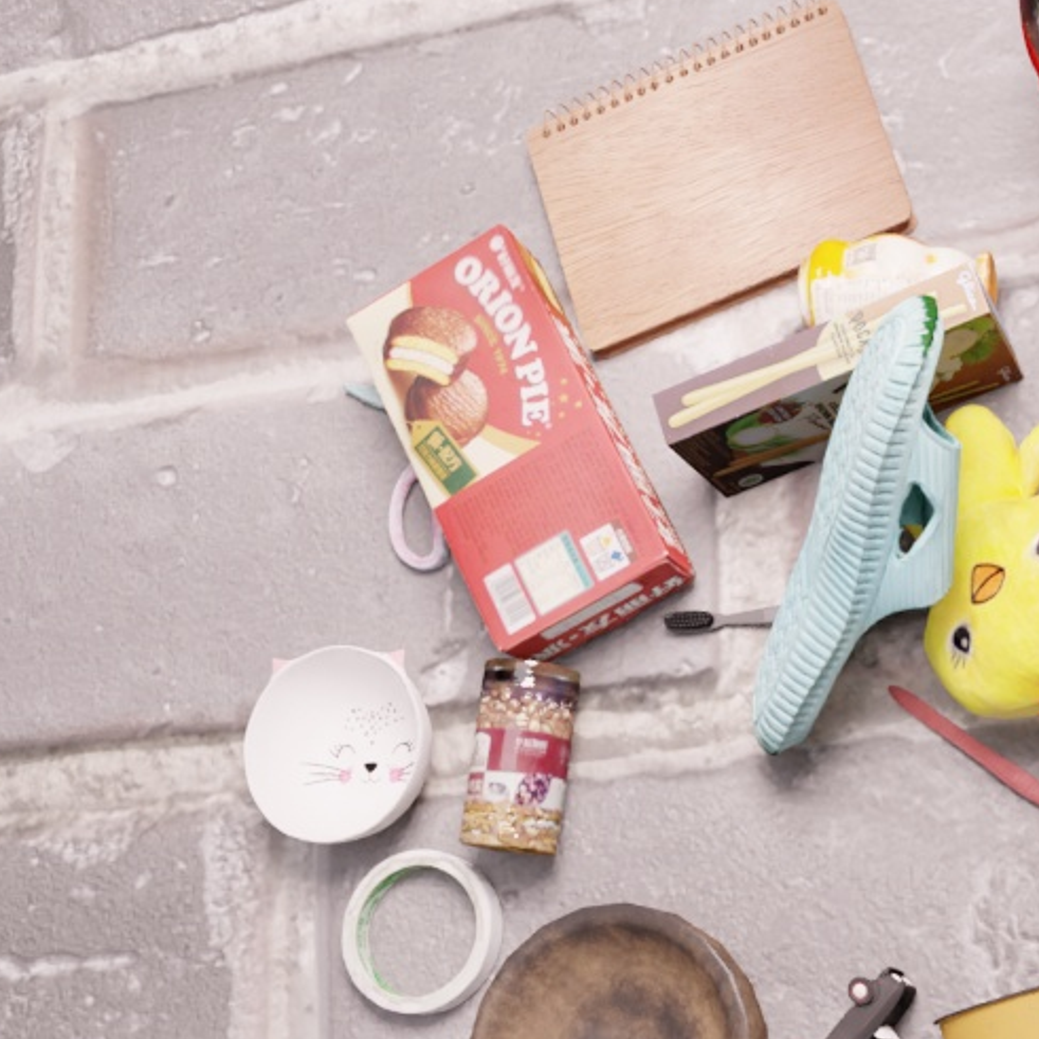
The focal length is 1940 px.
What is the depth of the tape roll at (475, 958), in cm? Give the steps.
Edges: (421, 848), (421, 1017)
True size ~ 9.7 cm
Apparent size = 1017 - 848 = 169 px
Depth = focal length * true size / apparent size = 1940 * 9.7 / 169 = 111.3 cm
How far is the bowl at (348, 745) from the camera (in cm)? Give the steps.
Edges: (337, 645), (337, 844)
True size ~ 11.7 cm
Apparent size = 844 - 645 = 199 px
Depth = focal length * true size / apparent size = 1940 * 11.7 / 199 = 114.1 cm
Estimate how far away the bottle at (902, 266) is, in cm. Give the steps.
Edges: (797, 287), (991, 255)
True size ~ 11.1 cm
Apparent size = sqrt((991 - 797)**2 + (287 - 255)**2) = 197 px
Depth = focal length * true size / apparent size = 1940 * 11.1 / 197 = 109.3 cm
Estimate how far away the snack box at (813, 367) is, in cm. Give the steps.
Edges: (670, 447), (1000, 314)
True size ~ 19.7 cm
Apparent size = sqrt((1000 - 670)**2 + (447 - 314)**2) = 356 px
Depth = focal length * true size / apparent size = 1940 * 19.7 / 356 = 107.4 cm
